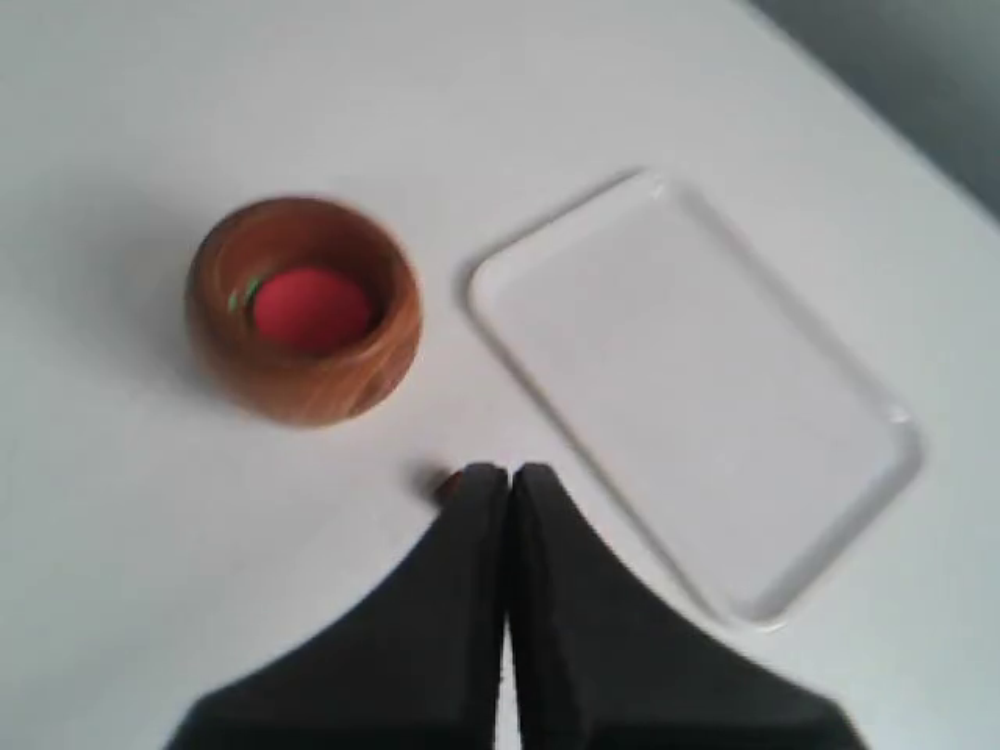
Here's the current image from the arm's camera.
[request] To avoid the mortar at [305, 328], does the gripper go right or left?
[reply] right
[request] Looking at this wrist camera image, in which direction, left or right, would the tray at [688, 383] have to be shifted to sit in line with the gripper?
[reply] left
